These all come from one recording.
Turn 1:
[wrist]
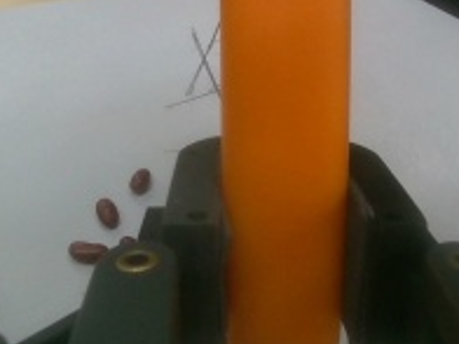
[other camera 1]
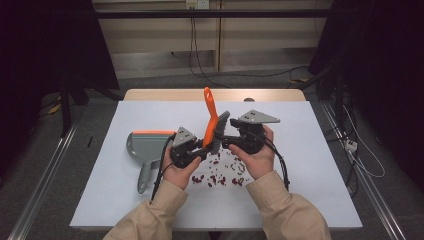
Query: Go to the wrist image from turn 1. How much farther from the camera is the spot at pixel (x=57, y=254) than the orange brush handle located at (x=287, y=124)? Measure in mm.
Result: 127 mm
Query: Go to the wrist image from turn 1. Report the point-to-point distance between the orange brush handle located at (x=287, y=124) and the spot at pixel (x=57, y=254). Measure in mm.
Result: 155 mm
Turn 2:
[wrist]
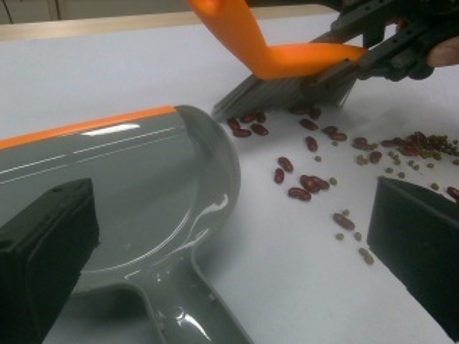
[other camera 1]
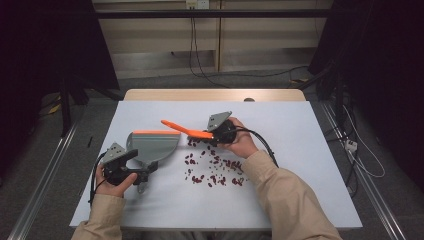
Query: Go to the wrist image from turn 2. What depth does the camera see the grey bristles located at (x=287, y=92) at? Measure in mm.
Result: 274 mm
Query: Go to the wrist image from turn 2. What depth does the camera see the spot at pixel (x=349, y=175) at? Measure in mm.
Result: 253 mm
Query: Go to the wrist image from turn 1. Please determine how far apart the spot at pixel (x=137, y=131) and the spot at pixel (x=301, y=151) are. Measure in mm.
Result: 201 mm
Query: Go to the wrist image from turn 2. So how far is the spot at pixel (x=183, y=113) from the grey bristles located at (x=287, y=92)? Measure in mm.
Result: 93 mm
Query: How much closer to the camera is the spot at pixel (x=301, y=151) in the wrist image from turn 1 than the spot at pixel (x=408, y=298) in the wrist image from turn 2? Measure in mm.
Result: 101 mm
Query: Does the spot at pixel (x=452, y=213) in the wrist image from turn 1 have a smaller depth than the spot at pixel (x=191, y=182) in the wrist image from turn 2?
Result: No
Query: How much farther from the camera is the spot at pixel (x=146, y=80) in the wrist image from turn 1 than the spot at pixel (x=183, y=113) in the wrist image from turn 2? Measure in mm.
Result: 57 mm
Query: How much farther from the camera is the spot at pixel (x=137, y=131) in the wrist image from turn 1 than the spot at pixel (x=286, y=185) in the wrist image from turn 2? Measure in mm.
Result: 43 mm
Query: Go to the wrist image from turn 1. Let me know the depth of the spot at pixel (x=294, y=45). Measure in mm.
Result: 80 mm
